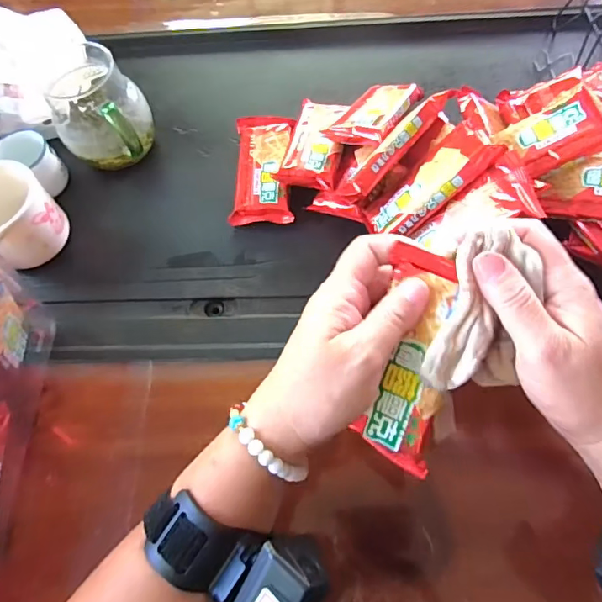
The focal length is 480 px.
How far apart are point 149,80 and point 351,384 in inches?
17.78

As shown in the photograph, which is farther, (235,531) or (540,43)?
(540,43)

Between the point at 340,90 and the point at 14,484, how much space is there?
0.45 m

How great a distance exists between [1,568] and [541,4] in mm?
706

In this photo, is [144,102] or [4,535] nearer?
[4,535]

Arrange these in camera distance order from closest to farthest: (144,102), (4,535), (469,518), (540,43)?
(4,535)
(469,518)
(144,102)
(540,43)

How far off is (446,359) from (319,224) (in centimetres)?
22.1

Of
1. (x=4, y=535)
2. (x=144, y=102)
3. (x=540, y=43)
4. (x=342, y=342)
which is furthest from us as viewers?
(x=540, y=43)

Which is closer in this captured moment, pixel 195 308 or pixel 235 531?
pixel 235 531

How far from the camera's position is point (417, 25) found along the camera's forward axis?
20.99 inches

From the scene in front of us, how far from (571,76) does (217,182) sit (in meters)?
0.34

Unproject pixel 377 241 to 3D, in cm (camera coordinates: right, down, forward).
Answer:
(4.6, -3.7, 28.3)

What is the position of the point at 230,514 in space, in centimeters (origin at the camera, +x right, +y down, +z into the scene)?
(-3.6, 10.7, 26.2)

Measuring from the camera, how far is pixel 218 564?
26.3cm

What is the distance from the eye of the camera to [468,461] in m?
0.41

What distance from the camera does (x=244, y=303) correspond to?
0.42m

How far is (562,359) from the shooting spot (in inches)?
9.36

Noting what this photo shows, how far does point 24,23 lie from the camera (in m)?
0.46

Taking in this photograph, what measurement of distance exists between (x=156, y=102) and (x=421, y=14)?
32.5 cm

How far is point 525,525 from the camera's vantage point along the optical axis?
38.5 cm

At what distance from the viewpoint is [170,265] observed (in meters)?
0.43

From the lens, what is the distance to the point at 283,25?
549 mm

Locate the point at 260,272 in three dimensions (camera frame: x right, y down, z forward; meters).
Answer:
(-0.036, -0.028, 0.428)
